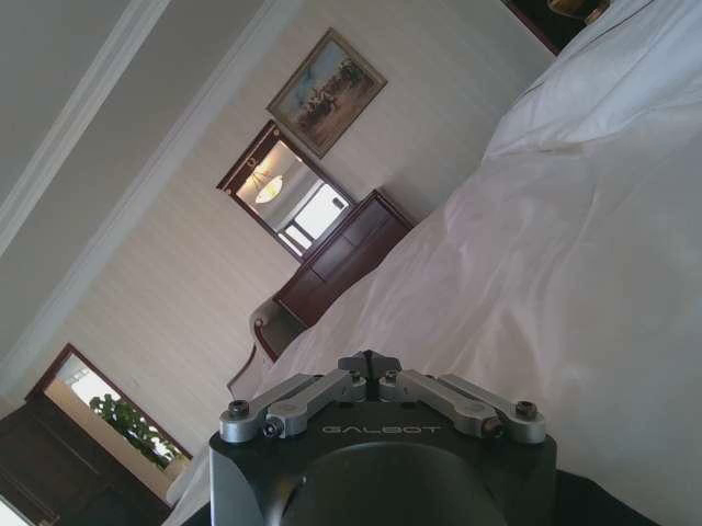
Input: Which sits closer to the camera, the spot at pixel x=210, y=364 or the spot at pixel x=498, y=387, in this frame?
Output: The nearer one is the spot at pixel x=498, y=387.
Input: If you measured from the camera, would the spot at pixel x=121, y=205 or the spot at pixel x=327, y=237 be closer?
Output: Pretty sure it's the spot at pixel x=327, y=237.
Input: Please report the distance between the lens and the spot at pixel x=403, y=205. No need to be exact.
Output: The depth is 3.5 m.
